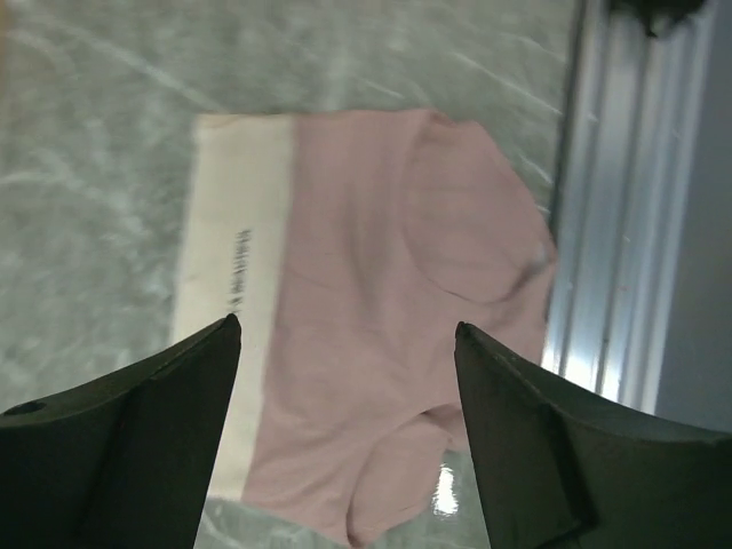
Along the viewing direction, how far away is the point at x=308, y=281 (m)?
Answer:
0.339
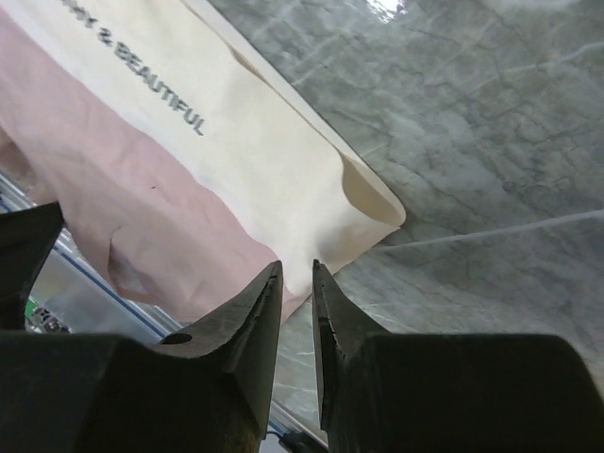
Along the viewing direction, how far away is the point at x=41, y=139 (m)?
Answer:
0.239
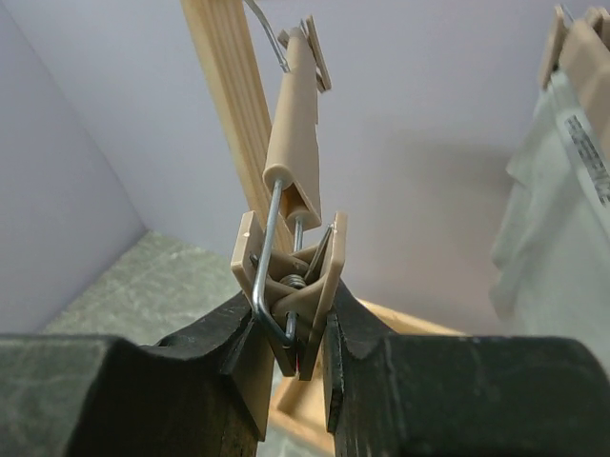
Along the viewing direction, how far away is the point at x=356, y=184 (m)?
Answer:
0.529
